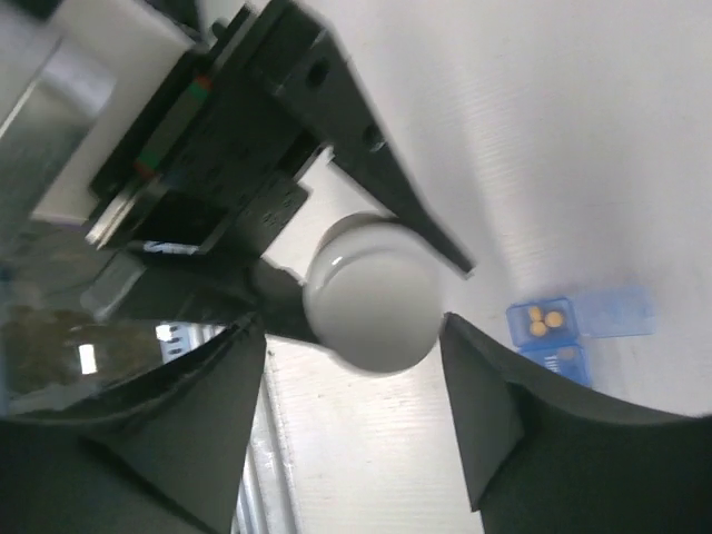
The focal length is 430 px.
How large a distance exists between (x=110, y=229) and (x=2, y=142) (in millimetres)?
61

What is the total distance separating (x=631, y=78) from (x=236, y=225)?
10.39 inches

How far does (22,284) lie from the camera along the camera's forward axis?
0.532 meters

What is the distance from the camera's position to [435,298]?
0.131 meters

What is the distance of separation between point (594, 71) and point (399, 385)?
0.254 meters

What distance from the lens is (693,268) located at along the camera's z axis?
10.10 inches

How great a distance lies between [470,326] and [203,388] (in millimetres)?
77

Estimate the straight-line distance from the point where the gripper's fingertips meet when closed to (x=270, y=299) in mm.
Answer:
31

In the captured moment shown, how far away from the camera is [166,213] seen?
0.134m

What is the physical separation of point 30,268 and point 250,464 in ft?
1.248

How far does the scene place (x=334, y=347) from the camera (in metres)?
0.134

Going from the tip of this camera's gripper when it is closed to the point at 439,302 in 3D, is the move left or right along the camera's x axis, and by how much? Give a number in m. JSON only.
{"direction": "right", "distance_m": 0.026}

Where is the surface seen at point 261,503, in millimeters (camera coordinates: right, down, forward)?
(-85, 207, 381)

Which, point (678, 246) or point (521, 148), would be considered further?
point (521, 148)

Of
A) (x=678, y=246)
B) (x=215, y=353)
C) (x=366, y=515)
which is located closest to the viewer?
(x=215, y=353)

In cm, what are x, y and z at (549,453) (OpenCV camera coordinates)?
(3.0, 2.9, 6.7)

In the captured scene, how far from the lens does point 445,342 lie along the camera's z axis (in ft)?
0.457

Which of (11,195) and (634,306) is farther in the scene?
(634,306)

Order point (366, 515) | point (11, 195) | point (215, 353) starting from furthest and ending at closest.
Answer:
point (366, 515) → point (215, 353) → point (11, 195)

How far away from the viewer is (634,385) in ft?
0.879

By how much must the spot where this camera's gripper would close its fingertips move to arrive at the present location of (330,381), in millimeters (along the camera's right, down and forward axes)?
(-20, 73, 203)

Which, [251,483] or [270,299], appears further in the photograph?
[251,483]

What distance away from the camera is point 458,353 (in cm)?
12.3

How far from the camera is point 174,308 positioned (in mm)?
132

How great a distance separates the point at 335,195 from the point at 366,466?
0.217 m

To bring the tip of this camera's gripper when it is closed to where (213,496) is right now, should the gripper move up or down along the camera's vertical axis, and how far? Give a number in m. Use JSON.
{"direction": "down", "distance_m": 0.032}

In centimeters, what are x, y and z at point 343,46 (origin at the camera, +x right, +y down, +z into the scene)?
(-1.2, -18.3, 35.2)
